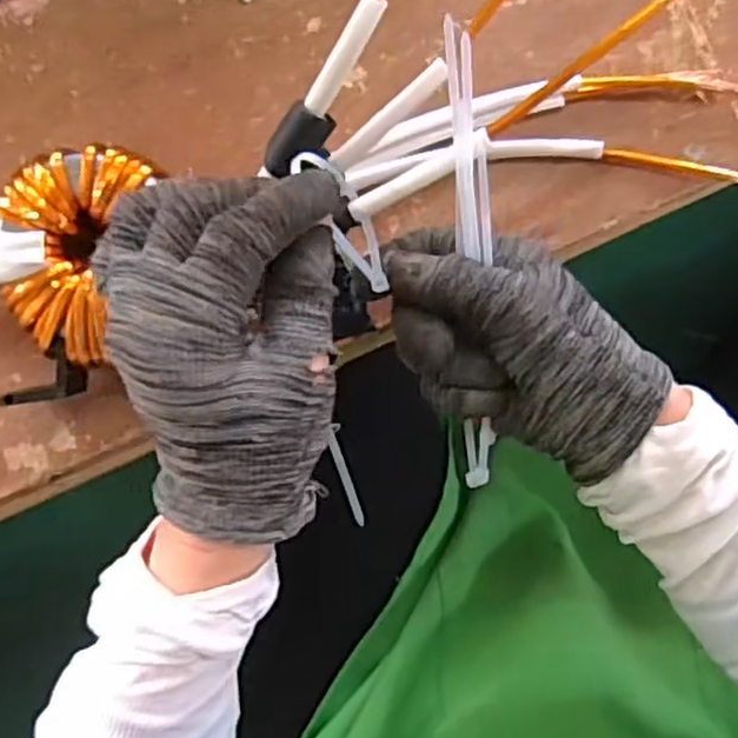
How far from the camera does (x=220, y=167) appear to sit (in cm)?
39.5

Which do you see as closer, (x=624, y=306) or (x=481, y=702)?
(x=481, y=702)

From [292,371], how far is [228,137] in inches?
6.62

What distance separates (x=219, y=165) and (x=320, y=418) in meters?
0.168

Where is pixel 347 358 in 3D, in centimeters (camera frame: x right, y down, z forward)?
(-0.9, -0.6, 38.5)

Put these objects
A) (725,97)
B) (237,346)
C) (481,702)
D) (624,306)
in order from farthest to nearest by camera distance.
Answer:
(624,306) → (481,702) → (725,97) → (237,346)

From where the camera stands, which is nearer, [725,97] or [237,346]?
[237,346]

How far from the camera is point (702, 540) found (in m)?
0.322

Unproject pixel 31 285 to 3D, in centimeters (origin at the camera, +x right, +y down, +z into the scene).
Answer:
(-14.0, -3.6, 35.1)

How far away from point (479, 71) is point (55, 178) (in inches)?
7.74

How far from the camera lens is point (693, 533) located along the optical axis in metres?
0.323

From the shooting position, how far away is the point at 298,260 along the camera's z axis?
28.5cm

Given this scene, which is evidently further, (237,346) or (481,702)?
(481,702)

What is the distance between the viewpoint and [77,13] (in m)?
0.401

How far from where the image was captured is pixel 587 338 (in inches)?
12.06

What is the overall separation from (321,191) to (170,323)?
6.9cm

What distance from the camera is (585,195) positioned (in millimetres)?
373

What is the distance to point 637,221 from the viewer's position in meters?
0.377

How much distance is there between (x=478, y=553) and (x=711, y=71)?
29.9 cm

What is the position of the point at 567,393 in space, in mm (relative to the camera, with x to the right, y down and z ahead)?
(80, 9, 313)

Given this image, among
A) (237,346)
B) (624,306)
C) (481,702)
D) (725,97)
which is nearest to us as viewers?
(237,346)

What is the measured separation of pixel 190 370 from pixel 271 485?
0.053m

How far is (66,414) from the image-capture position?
1.268ft
